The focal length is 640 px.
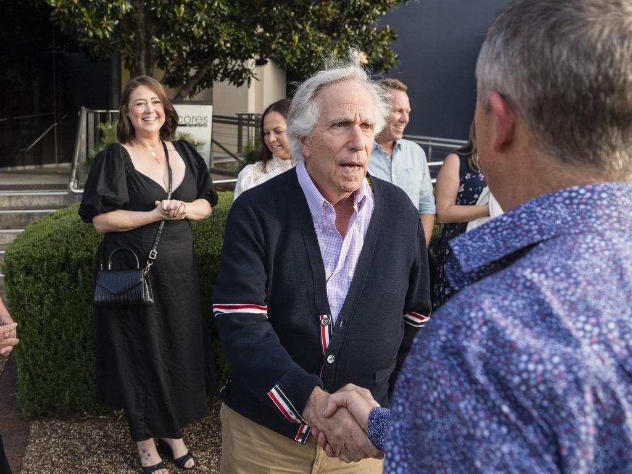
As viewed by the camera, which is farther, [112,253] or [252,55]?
[252,55]

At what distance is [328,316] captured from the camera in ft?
7.13

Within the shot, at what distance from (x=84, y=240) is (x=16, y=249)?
1.45ft

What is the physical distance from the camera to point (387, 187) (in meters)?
2.51

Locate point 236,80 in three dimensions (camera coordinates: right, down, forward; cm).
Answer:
(-153, -299, 1220)

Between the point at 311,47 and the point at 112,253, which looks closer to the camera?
the point at 112,253

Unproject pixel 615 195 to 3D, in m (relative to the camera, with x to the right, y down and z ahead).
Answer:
(0.47, -0.07, 1.01)

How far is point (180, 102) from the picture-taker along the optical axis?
40.0ft

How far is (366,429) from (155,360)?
2481mm

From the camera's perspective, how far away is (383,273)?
7.45ft

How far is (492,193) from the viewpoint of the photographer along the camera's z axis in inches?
48.0

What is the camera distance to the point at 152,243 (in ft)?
12.7

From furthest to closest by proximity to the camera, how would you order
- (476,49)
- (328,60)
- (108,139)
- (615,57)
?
(476,49) > (108,139) > (328,60) > (615,57)

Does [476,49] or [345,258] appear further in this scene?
[476,49]

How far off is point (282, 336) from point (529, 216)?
1.31 meters

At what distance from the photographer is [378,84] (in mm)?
2881

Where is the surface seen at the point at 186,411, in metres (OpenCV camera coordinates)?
(-0.84, 1.13, 4.13)

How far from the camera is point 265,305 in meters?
2.16

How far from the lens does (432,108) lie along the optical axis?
1520 centimetres

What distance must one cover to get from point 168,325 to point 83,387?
1106 millimetres

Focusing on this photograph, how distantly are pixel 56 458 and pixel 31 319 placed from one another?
95cm

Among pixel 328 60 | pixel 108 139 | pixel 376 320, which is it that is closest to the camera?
pixel 376 320

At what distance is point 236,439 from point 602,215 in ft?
5.63
